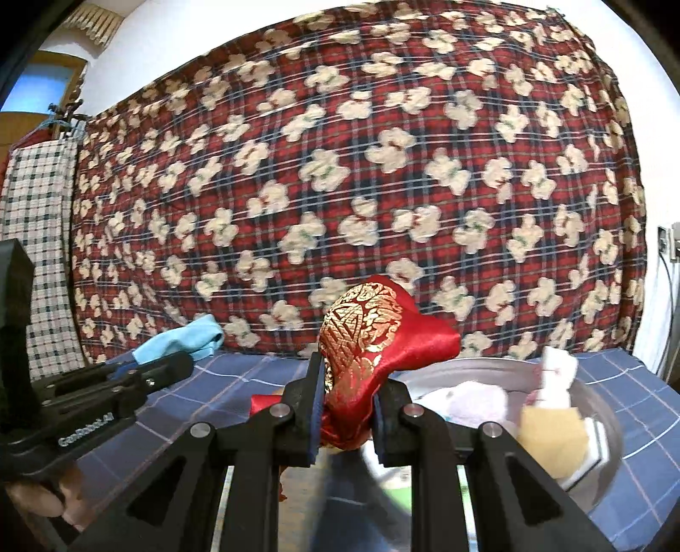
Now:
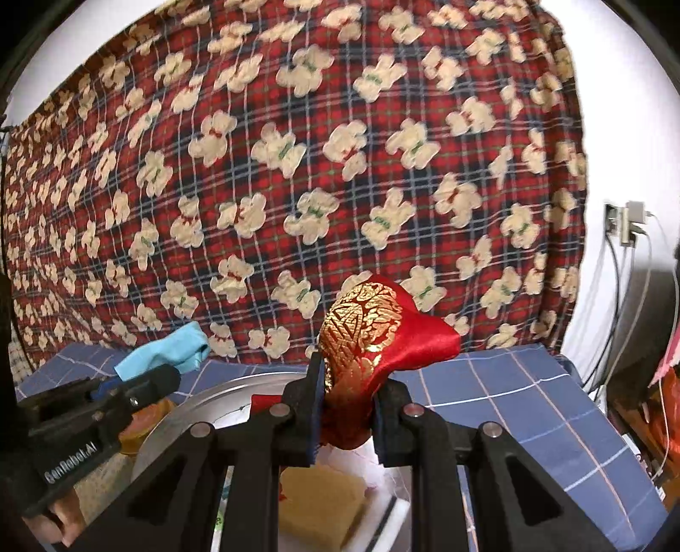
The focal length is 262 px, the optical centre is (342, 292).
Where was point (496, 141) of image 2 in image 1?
[589, 179]
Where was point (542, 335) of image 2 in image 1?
[620, 340]
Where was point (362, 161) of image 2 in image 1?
[509, 189]
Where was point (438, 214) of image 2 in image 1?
[557, 236]
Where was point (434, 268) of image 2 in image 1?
[555, 280]
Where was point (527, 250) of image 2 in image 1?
[611, 266]
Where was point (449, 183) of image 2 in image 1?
[562, 212]
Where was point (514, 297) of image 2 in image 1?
[604, 305]
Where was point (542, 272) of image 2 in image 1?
[619, 285]
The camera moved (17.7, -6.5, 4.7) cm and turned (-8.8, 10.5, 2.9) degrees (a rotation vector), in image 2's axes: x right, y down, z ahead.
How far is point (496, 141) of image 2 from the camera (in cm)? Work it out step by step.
Match in image 1: (589, 179)
Lens distortion: too large to triangulate
Depth by eye ≈ 28.6 cm
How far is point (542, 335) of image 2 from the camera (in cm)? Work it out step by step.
Match in image 1: (620, 340)
Lens distortion: too large to triangulate
Depth by eye ≈ 39.4 cm
